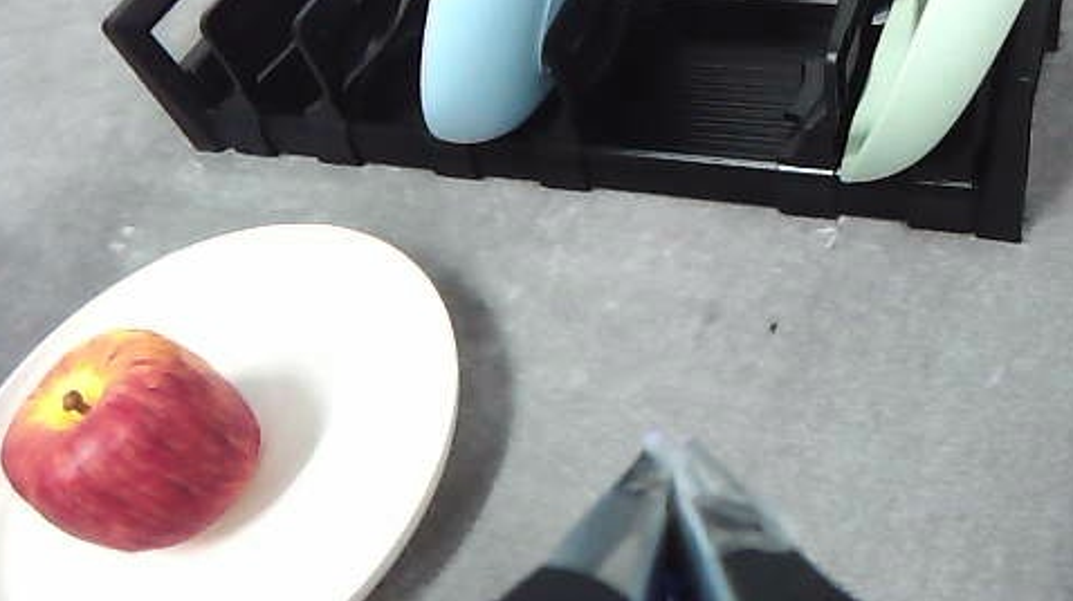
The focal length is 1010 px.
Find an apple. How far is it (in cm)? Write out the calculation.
Pixel: (133, 442)
Edge pixels: (49, 371), (214, 520)
Size in pixels = sqrt((214 - 49)^2 + (520 - 371)^2) = 222 px
True size: about 7.4 cm
Depth = focal length * true size / size in pixels = 1010 * 7.4 / 222 = 33.7 cm
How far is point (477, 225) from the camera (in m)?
0.44
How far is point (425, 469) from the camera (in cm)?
33.9
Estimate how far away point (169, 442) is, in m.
0.33
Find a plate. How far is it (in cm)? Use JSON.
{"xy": [319, 319], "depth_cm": 41.7}
